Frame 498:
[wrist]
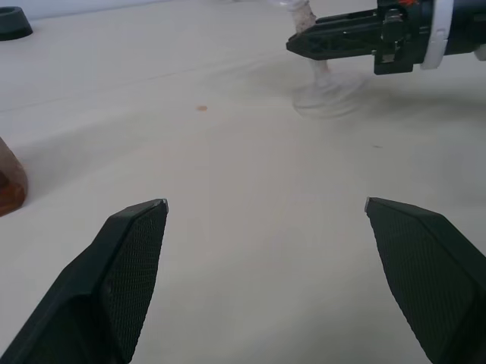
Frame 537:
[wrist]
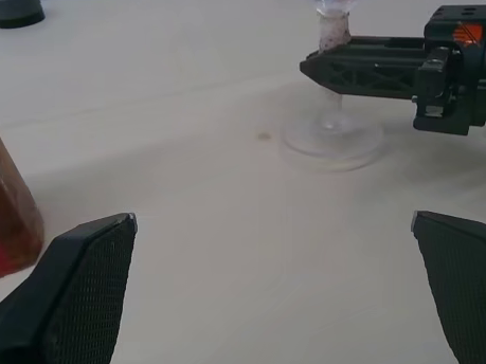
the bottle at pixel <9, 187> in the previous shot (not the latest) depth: 20 centimetres.
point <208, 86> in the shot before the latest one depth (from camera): 33 centimetres.
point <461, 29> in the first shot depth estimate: 21 centimetres.
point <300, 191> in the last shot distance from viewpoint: 26 centimetres.
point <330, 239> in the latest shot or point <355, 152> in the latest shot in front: Point <330, 239> in the latest shot.
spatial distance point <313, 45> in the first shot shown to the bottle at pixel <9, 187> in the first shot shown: 25 centimetres.
